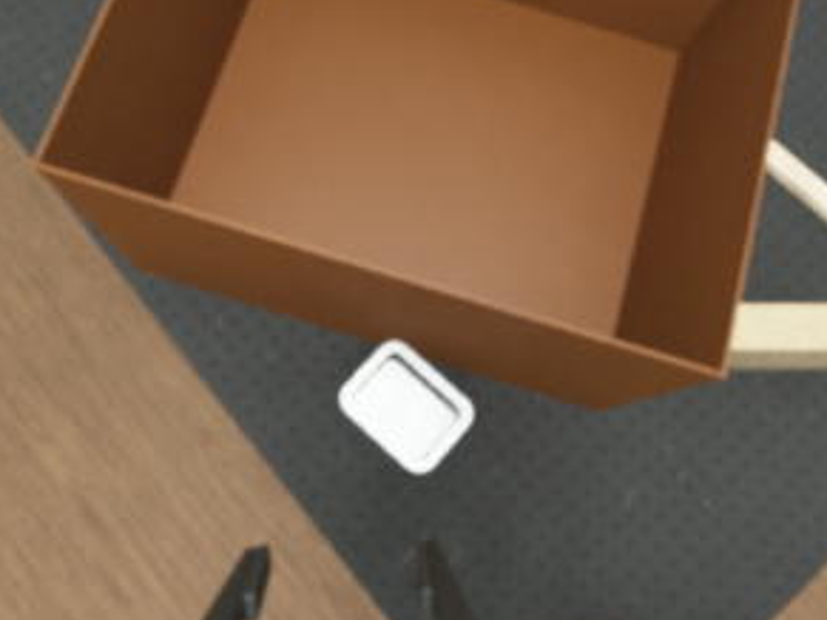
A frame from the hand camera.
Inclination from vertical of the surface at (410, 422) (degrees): 90°
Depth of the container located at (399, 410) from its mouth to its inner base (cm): 4 centimetres
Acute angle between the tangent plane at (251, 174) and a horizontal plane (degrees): 0°
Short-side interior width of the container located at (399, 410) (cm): 5 centimetres
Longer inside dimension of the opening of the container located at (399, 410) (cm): 7 centimetres
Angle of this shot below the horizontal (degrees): 74°
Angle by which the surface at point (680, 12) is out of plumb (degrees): 0°
